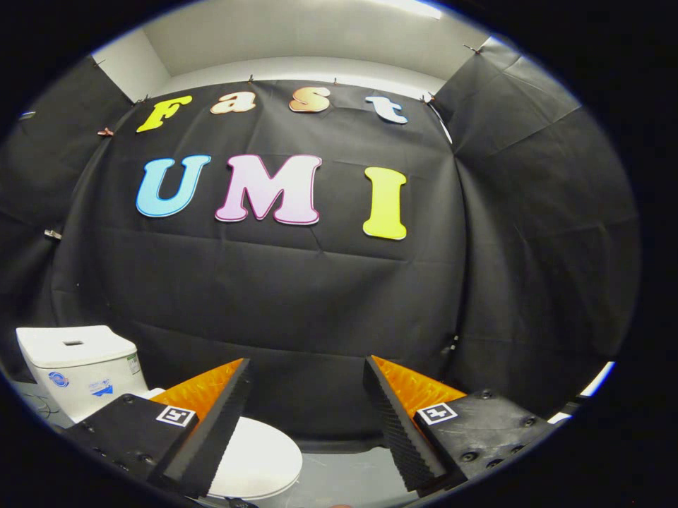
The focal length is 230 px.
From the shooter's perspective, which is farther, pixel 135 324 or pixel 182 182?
pixel 182 182

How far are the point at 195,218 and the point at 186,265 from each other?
20.5cm

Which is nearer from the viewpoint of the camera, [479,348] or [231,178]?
[479,348]

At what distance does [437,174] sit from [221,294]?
1026mm

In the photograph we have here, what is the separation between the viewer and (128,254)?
64.1 centimetres

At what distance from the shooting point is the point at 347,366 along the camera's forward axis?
67.9 cm

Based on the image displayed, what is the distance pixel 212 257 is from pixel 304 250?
0.318 meters

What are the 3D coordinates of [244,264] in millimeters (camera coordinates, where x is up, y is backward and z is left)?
(-37, -714, 308)

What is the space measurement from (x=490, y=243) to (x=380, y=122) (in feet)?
2.730

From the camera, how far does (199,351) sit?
608 millimetres

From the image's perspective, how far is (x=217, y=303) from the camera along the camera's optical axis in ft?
2.183

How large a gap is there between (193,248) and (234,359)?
46.2cm

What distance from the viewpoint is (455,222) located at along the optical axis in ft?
2.790

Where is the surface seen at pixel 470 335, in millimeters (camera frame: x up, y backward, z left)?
(-327, -698, -488)

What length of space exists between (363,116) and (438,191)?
1.931 feet

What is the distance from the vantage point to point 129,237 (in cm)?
65.6

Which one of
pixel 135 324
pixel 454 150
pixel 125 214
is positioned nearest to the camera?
pixel 135 324

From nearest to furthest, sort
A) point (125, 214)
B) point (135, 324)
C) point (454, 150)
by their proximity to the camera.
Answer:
point (135, 324)
point (125, 214)
point (454, 150)

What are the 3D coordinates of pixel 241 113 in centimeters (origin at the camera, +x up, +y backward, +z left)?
(82.6, -88.8, 45.9)

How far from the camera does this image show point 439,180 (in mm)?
903

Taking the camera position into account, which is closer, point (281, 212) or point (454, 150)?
point (281, 212)

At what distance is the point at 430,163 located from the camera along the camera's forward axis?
3.065ft

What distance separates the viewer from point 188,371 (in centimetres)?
57.7
